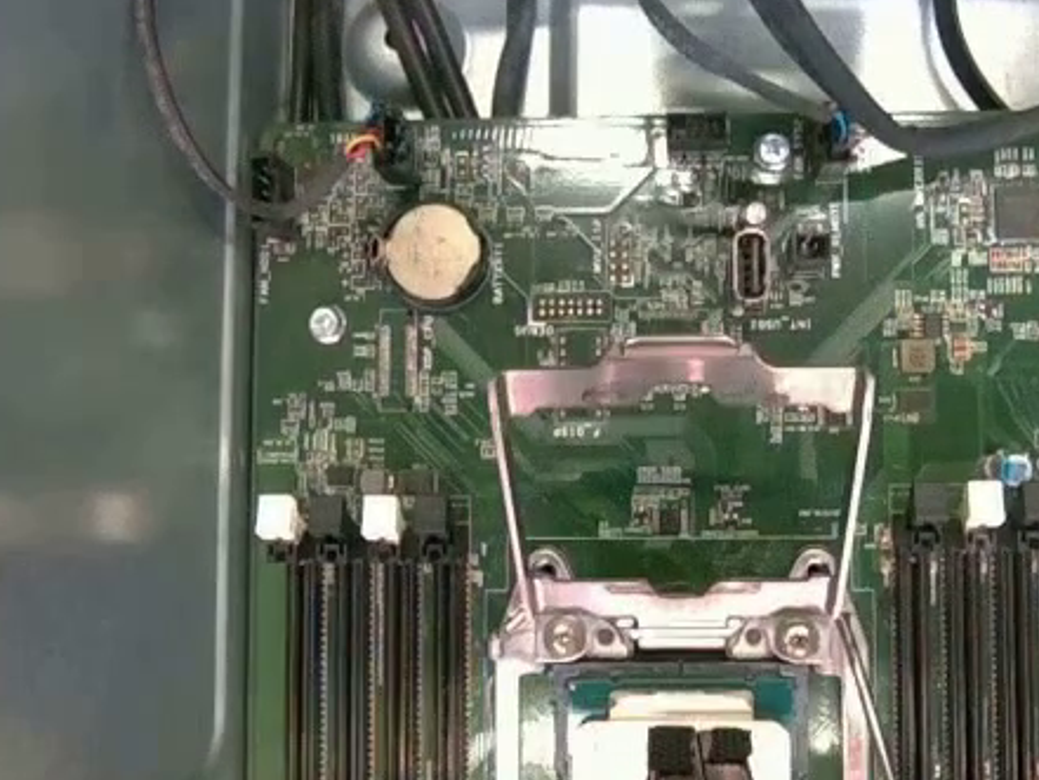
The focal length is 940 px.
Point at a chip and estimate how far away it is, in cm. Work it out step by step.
Pixel: (1021, 203)
Edges: (1022, 182), (1022, 241)
Size in pixels = 241 - 182 = 59 px
Actual size ≈ 1.2 cm
Depth = focal length × actual size / size in pixels = 940 × 1.2 / 59 = 19.1 cm
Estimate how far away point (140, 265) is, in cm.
16.1
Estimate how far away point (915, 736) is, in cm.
18.7
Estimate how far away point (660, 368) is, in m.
0.188
